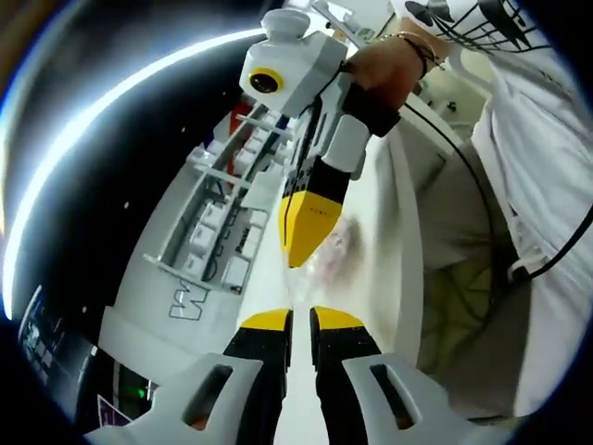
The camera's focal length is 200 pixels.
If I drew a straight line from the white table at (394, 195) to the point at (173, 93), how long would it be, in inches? It comes to 136.0 inches.
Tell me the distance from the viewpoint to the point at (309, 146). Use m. The depth is 0.131 meters.
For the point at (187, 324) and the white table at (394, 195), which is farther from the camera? That would be the point at (187, 324).
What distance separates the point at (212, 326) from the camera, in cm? Maybe 234.7 centimeters.
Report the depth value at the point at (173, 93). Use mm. Around 2085 millimeters.
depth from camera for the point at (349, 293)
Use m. Roughly 0.150 meters.
